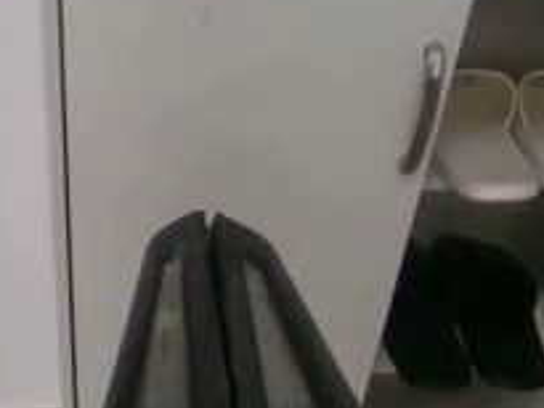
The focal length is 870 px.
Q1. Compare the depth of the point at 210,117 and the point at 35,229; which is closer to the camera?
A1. The point at 210,117

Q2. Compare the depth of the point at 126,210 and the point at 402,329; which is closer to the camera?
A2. The point at 126,210

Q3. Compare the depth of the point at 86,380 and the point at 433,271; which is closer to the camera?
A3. The point at 86,380

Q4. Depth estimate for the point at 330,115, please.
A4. 57.3 cm

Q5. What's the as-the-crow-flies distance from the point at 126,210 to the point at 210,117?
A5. 8.6 cm

